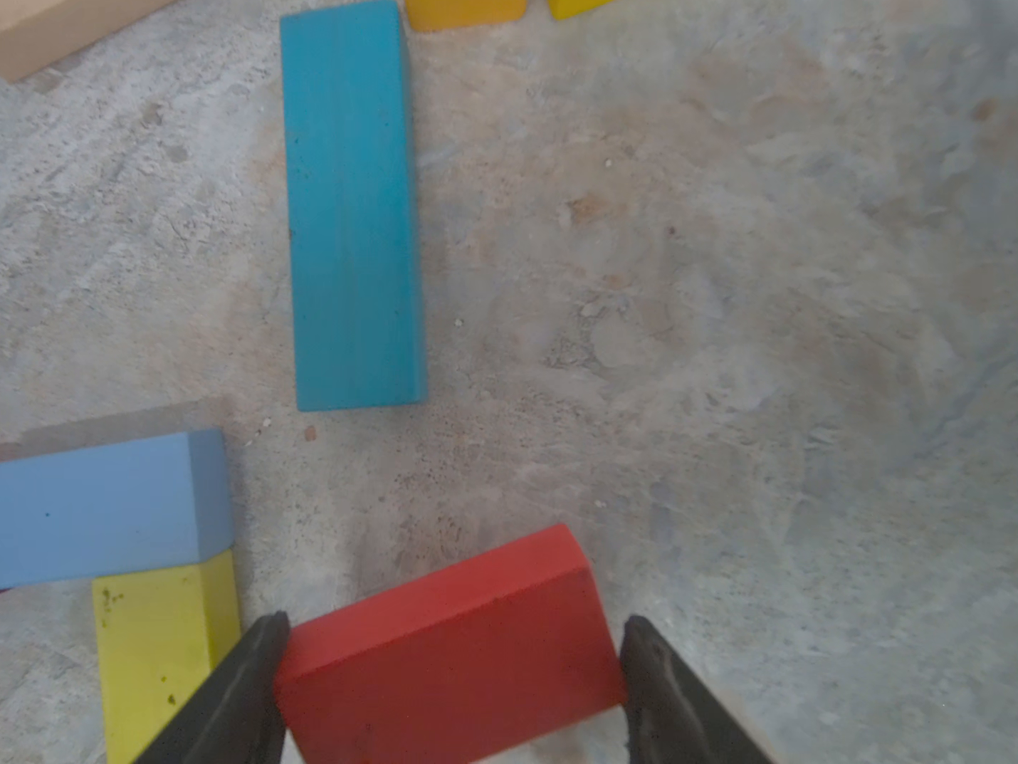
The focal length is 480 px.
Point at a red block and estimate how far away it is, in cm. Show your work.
Location: (466, 661)
Opposite edges: (291, 730), (602, 609)
Apparent size = sqrt((602 - 291)^2 + (730 - 609)^2) = 334 px
Physical size: about 5.7 cm
Depth = focal length * physical size / apparent size = 480 * 5.7 / 334 = 8.2 cm
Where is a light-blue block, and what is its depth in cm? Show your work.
Location: (348, 100)
Opposite edges: (339, 7), (362, 407)
Apparent size = sqrt((362 - 339)^2 + (407 - 7)^2) = 401 px
Physical size: about 8.8 cm
Depth = focal length * physical size / apparent size = 480 * 8.8 / 401 = 10.5 cm
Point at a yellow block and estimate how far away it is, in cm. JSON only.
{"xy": [167, 614], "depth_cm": 11.2}
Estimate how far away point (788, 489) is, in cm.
11.2
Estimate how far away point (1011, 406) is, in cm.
10.8
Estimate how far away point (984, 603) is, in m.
0.107
